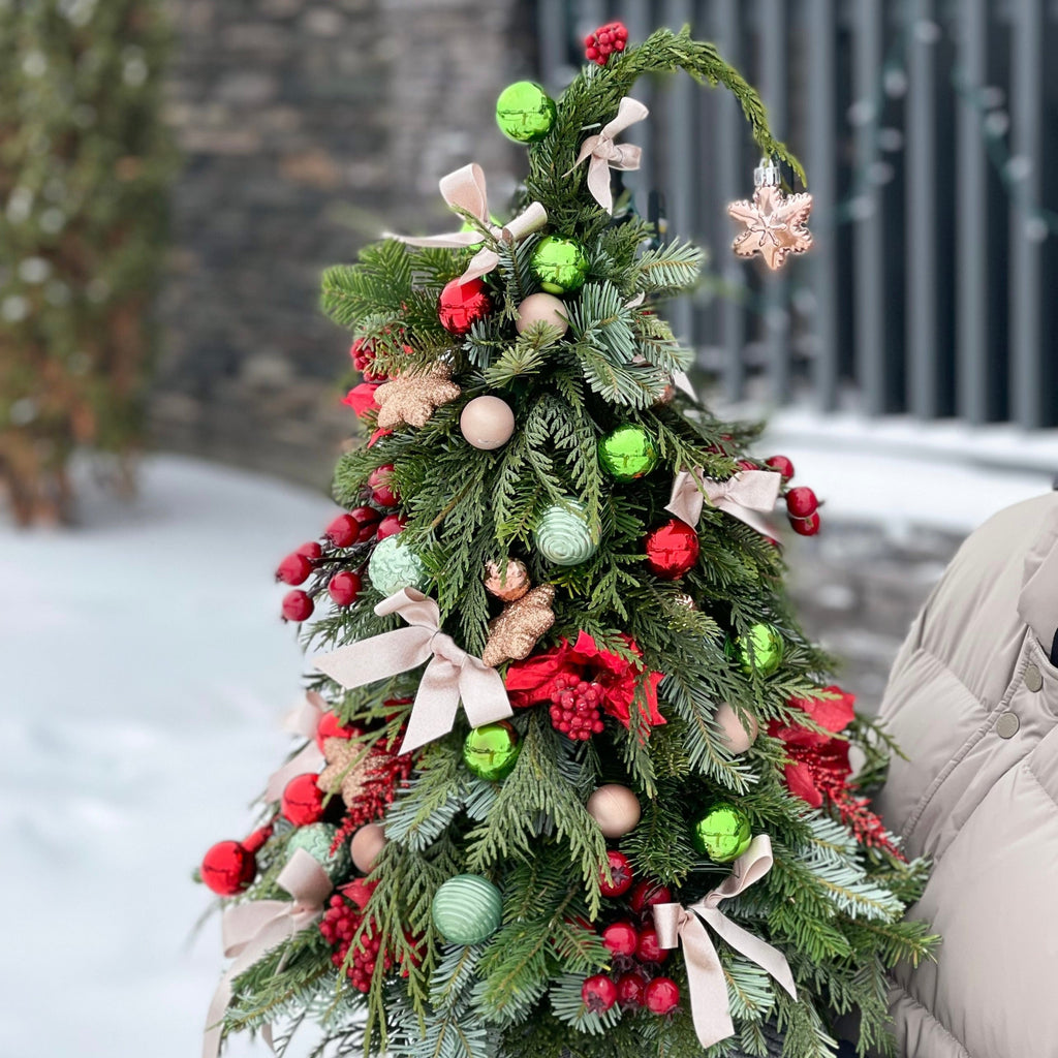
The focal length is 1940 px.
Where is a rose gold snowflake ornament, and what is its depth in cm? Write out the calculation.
Pixel: (772, 220)
Endpoints: (766, 159), (775, 269)
Size in pixels = √((775 - 766)² + (269 - 159)²) = 110 px
Physical size ≈ 6.2 cm
Distance = focal length × physical size / size in pixels = 1940 × 6.2 / 110 = 109.3 cm
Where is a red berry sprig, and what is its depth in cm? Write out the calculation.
Pixel: (577, 708)
Endpoints: (569, 676), (583, 741)
Size in pixels = √((583 - 569)² + (741 - 676)²) = 66 px
Physical size ≈ 3.6 cm
Distance = focal length × physical size / size in pixels = 1940 × 3.6 / 66 = 105.8 cm
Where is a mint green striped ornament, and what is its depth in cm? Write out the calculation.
Pixel: (468, 909)
Endpoints: (437, 928), (498, 890)
Size in pixels = √((498 - 437)² + (928 - 890)²) = 72 px
Physical size ≈ 3.9 cm
Distance = focal length × physical size / size in pixels = 1940 × 3.9 / 72 = 105.1 cm
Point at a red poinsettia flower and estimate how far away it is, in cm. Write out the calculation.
Pixel: (589, 667)
Endpoints: (509, 667), (657, 687)
Size in pixels = √((657 - 509)² + (687 - 667)²) = 149 px
Physical size ≈ 8.2 cm
Distance = focal length × physical size / size in pixels = 1940 × 8.2 / 149 = 106.8 cm
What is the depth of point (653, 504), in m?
1.104
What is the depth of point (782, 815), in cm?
110.7
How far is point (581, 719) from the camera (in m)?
1.050
